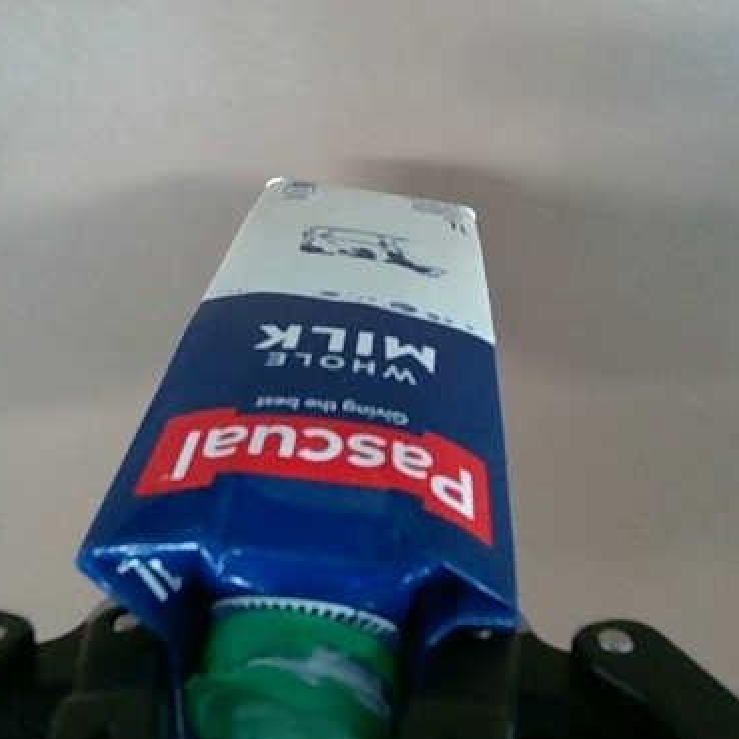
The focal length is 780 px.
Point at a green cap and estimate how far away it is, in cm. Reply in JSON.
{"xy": [291, 687], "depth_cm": 10.5}
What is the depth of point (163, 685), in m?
0.098
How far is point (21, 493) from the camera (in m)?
0.409
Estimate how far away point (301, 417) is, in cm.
13.4
